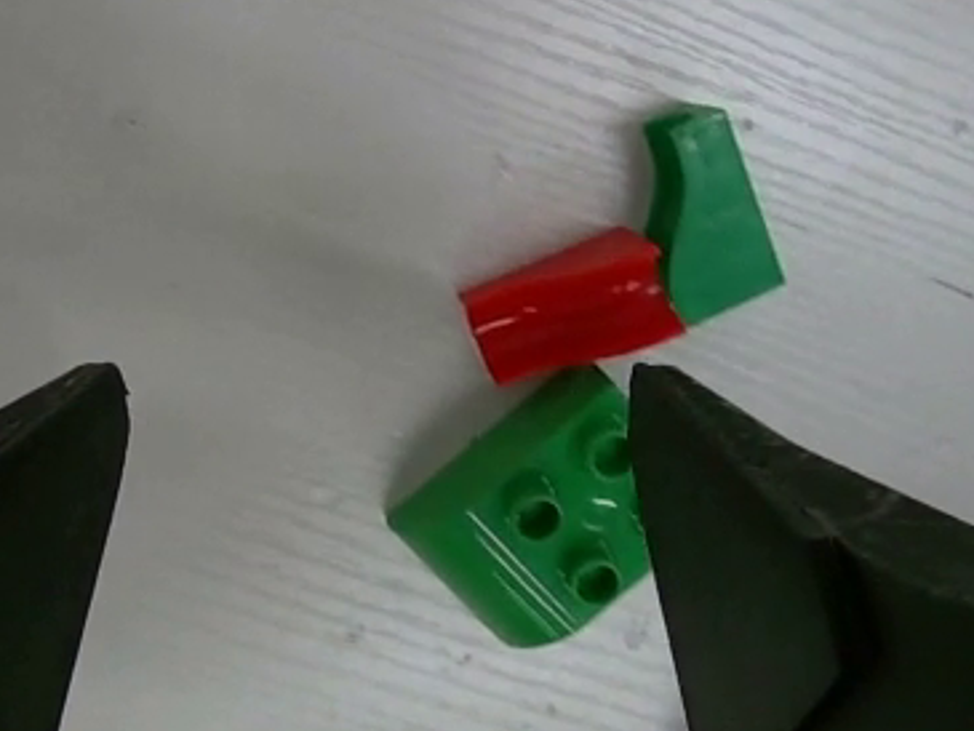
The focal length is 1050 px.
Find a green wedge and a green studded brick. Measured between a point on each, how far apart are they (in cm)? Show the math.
Green wedge: pixel (713, 201), depth ≈ 16.7 cm
Green studded brick: pixel (532, 540), depth ≈ 17.0 cm
Difference in the image plane ≈ 6.2 cm
Depth difference = 17.0 − 16.7 = 0.3 cm
Straight-line distance = √(difference in the image plane² + depth difference²) = √(6.2² + 0.3²) = 6.2 cm
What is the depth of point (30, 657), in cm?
11.4
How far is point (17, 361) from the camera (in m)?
0.176
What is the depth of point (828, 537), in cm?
8.3
